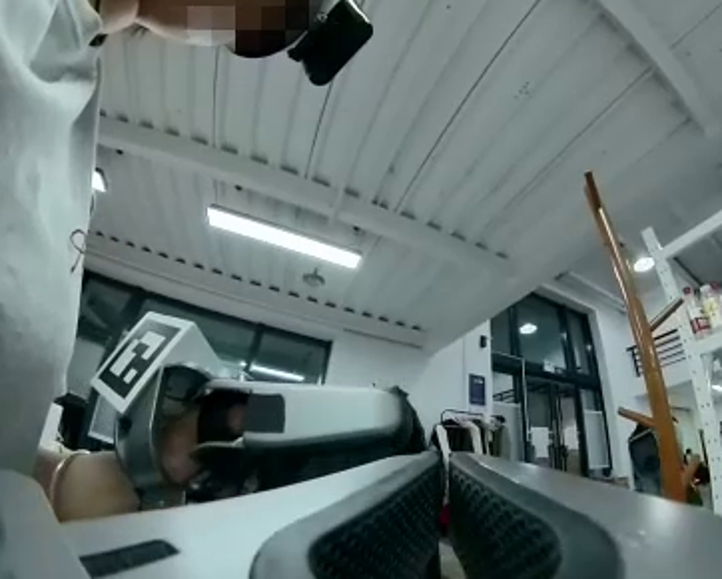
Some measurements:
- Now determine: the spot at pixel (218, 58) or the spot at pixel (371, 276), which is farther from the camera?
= spot at pixel (371, 276)
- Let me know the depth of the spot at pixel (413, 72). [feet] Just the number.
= 5
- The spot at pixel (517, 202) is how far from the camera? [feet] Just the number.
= 7
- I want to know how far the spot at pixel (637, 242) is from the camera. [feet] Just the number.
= 12
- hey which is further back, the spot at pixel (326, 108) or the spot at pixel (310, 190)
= spot at pixel (310, 190)
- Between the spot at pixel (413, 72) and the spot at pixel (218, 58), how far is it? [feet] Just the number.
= 4
